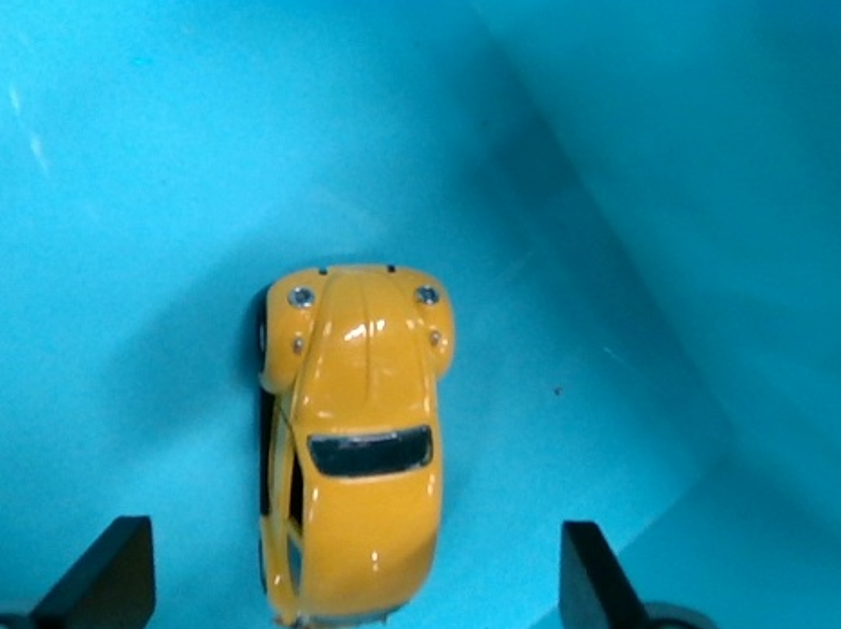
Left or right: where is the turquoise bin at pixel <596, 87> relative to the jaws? right
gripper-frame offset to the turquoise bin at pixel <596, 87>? right: 55 mm, then up: 106 mm, then forward: 15 mm
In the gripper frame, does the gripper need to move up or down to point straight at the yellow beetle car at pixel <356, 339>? up
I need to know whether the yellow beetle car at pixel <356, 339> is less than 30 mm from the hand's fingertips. no
